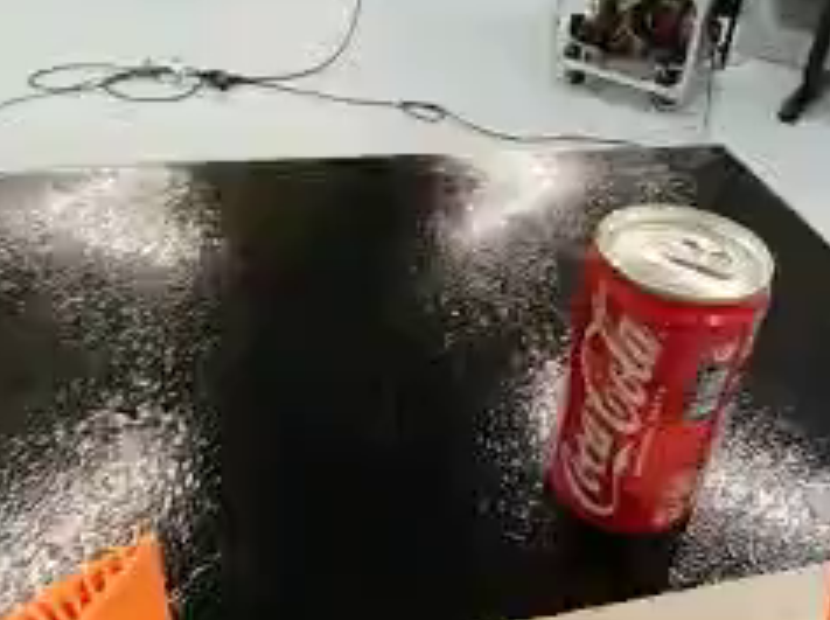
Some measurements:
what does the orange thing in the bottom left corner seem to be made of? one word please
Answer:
plastic
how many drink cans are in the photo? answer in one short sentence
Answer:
there is one drink can.
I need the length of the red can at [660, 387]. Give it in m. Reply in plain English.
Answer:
Estimated 0.114 metres.
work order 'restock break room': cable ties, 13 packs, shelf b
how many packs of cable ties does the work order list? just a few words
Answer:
13 packs
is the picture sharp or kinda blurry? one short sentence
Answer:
it's kinda blurry and low in detail.
